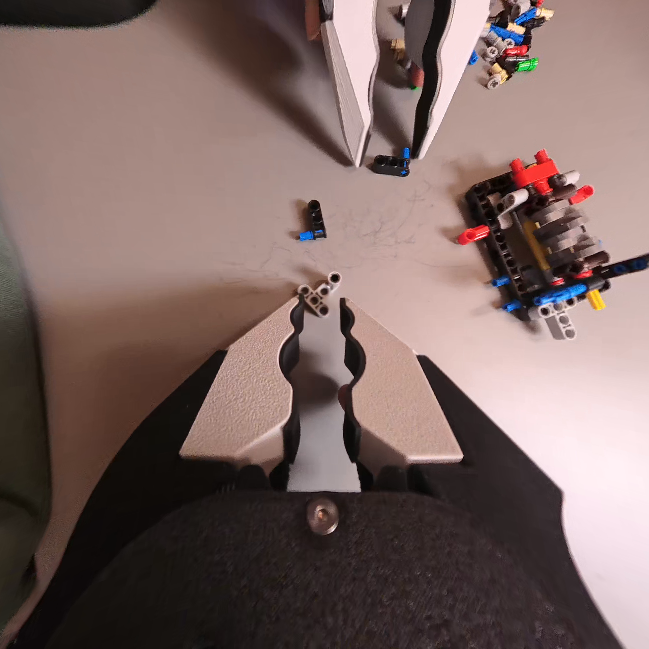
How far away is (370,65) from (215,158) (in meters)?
0.10

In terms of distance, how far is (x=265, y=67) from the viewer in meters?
0.18

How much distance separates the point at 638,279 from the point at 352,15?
0.724 feet

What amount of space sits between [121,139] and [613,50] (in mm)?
341

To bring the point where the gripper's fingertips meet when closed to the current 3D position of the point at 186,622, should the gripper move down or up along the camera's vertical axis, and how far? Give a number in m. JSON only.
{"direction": "down", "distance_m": 0.056}

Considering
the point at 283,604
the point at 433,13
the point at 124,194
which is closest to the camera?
the point at 283,604

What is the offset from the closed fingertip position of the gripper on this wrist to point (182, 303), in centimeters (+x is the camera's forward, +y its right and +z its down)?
(1.0, -8.5, 0.2)

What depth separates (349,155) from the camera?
17.7cm

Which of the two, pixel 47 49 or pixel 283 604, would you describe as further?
pixel 47 49

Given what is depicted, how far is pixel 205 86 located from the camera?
7.09 inches

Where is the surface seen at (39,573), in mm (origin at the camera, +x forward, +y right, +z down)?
(142, -149, 130)

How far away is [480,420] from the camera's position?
0.235 feet

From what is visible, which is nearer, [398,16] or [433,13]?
[433,13]

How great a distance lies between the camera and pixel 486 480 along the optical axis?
0.193 ft

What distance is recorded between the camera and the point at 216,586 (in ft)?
0.14

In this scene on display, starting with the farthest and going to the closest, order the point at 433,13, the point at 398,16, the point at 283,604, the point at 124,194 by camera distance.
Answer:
the point at 398,16 → the point at 124,194 → the point at 433,13 → the point at 283,604

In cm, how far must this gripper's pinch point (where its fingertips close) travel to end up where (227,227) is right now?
7.7

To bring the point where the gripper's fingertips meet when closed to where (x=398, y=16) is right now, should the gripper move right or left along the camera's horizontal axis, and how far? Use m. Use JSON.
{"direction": "right", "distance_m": 0.051}

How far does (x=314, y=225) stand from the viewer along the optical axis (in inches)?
6.50

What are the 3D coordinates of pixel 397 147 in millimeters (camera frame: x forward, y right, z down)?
(179, 48, -116)

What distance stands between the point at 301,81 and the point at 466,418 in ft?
0.73

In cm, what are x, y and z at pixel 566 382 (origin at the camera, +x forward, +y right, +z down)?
(16.3, 14.5, 3.5)

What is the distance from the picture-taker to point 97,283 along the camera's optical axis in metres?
0.16

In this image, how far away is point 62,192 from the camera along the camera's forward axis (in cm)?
16.9

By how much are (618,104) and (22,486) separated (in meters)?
0.42

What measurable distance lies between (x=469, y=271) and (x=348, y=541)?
0.544 feet

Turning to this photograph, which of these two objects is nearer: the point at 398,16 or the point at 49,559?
the point at 49,559
